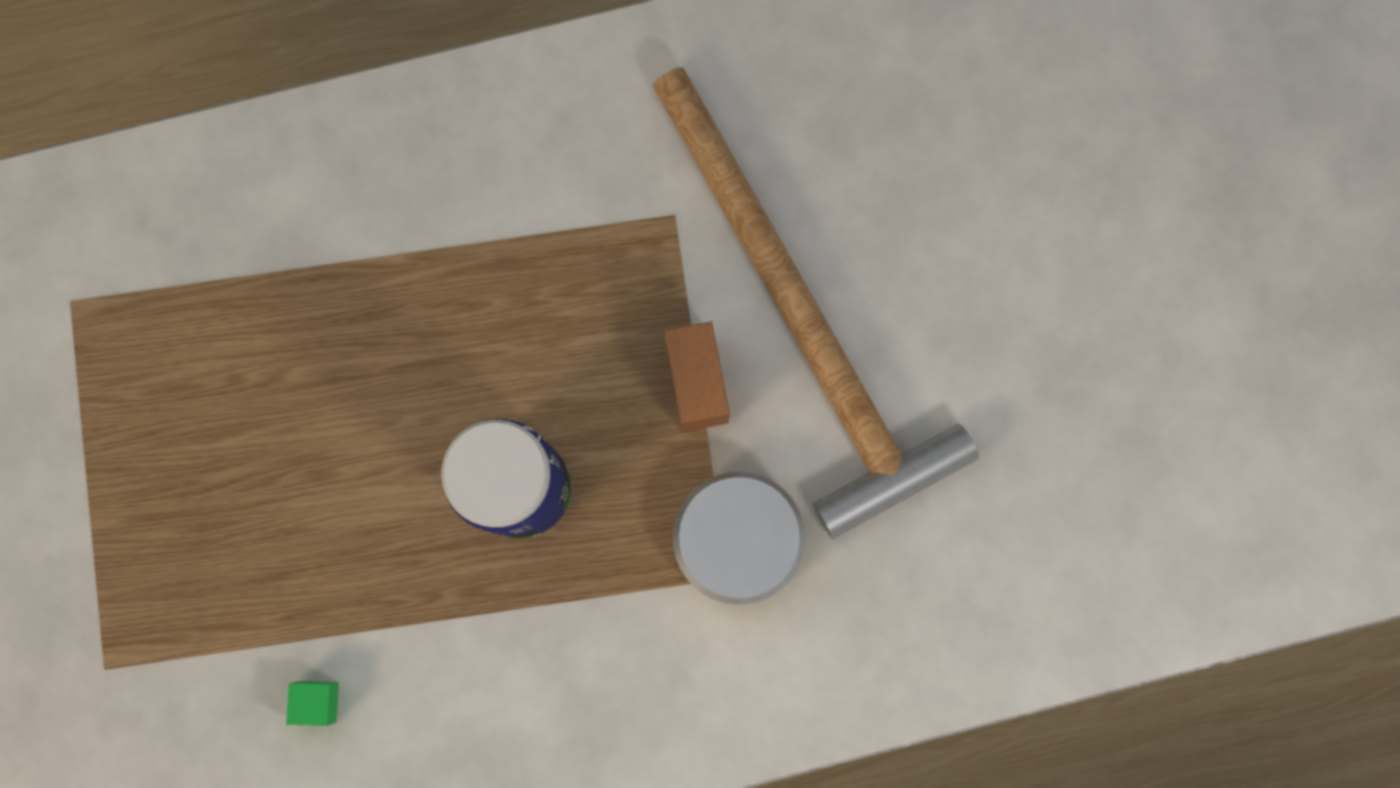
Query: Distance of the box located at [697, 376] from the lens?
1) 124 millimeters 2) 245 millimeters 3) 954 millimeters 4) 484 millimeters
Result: 3
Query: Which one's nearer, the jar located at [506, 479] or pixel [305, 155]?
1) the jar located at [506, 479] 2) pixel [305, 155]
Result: 1
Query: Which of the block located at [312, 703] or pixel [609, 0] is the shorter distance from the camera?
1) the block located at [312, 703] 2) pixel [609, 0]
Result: 1
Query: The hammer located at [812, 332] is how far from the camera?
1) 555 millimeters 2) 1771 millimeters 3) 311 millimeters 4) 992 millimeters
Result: 4
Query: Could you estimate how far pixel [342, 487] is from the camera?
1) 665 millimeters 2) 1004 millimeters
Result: 2
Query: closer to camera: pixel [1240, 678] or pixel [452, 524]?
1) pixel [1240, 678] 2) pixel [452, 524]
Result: 2
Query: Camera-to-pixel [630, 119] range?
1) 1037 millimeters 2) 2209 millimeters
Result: 1
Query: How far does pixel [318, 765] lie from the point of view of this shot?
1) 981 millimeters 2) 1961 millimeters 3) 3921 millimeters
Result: 1
